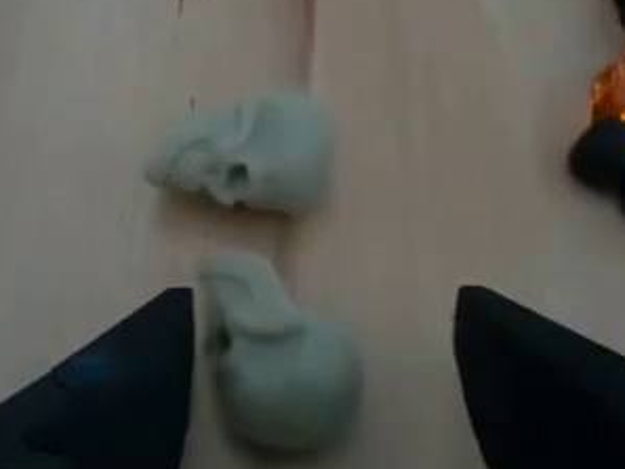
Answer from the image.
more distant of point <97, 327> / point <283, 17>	point <283, 17>
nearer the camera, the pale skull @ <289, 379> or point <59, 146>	pale skull @ <289, 379>
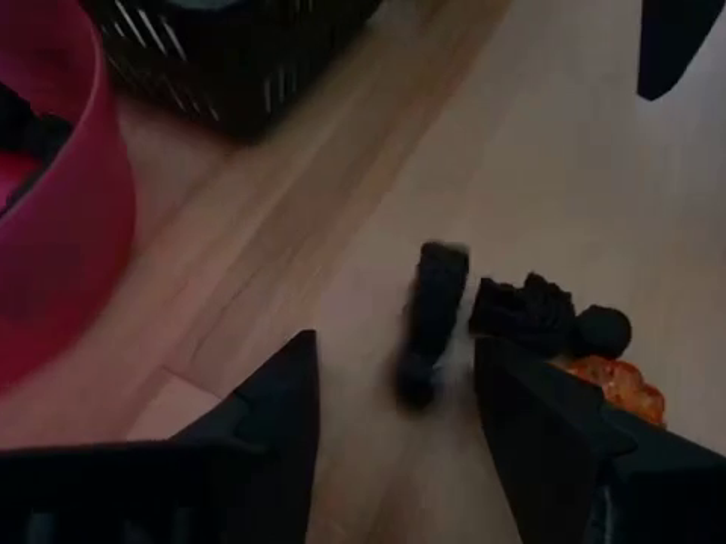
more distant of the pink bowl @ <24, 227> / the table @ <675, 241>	table
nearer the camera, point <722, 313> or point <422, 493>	point <422, 493>
